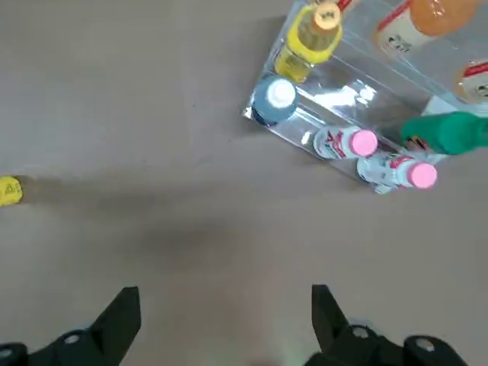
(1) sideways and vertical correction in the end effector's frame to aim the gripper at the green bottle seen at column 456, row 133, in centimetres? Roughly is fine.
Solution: Right by 30 cm, then up by 10 cm.
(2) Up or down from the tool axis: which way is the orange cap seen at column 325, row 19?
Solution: Up.
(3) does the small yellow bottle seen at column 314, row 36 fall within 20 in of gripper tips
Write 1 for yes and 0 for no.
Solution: 1
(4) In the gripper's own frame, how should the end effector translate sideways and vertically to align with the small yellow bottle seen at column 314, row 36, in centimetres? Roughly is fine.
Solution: Right by 9 cm, then up by 20 cm.
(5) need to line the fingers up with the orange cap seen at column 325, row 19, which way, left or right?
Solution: Right.
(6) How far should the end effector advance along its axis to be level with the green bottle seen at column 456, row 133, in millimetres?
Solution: 270 mm.
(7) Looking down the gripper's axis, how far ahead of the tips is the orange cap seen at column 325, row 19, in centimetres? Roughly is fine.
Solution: 18 cm.
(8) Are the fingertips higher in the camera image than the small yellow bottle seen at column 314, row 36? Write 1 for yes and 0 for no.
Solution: 0.
